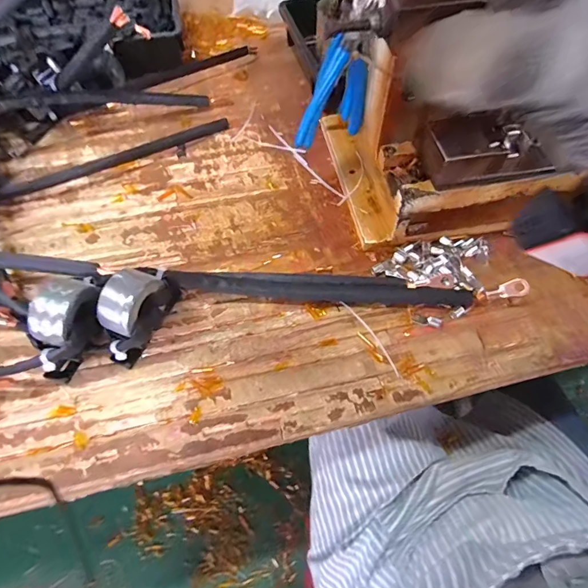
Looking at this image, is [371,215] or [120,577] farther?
[120,577]

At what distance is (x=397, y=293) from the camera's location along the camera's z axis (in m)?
0.440

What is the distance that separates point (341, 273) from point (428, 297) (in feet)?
0.331

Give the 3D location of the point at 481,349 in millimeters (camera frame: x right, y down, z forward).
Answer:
(195, 57, 406)

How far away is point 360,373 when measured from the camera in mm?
396

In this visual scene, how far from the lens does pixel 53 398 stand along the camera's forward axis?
38.6 cm

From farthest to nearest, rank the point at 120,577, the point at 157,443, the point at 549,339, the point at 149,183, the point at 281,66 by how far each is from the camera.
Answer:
the point at 120,577, the point at 281,66, the point at 149,183, the point at 549,339, the point at 157,443

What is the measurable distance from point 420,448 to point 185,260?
1.201 ft

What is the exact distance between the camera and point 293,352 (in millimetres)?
410

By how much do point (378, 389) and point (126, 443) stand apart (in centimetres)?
24.6

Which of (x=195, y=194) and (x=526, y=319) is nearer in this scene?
(x=526, y=319)

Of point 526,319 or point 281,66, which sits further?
point 281,66

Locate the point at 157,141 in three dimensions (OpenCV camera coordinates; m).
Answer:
(-0.204, -0.228, 0.583)

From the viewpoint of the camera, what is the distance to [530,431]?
0.547 m

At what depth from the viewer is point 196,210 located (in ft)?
1.692

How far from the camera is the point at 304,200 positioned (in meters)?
0.522

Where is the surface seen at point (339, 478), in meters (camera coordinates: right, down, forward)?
(0.054, 0.217, 0.459)

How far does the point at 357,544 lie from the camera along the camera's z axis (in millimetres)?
418

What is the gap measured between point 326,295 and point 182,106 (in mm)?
411

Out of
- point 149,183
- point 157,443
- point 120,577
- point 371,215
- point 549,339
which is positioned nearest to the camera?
point 157,443

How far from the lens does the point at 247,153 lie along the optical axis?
22.47 inches

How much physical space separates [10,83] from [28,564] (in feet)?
3.463

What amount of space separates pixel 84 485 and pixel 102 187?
0.381 meters
